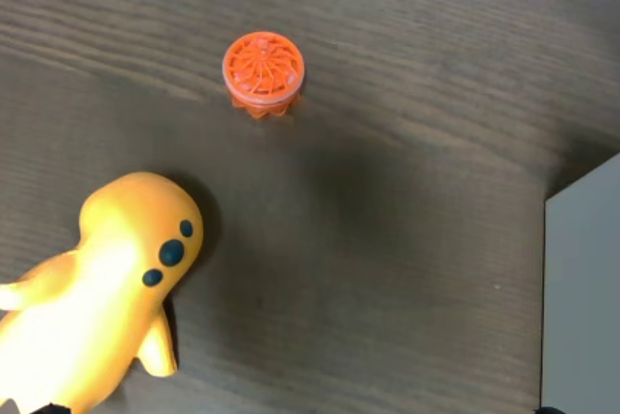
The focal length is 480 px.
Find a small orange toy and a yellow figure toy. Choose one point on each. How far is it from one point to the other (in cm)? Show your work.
Small orange toy: at (261, 72), depth ≈ 29.7 cm
Yellow figure toy: at (101, 299), depth ≈ 22.1 cm
Gap across the image ≈ 15.3 cm
Depth gap = 29.7 - 22.1 = 7.6 cm
Total distance = √(gap across the image² + depth gap²) = √(15.3² + 7.6²) = 17.1 cm
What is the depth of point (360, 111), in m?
0.322
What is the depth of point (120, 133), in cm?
30.7
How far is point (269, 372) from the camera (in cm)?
27.6
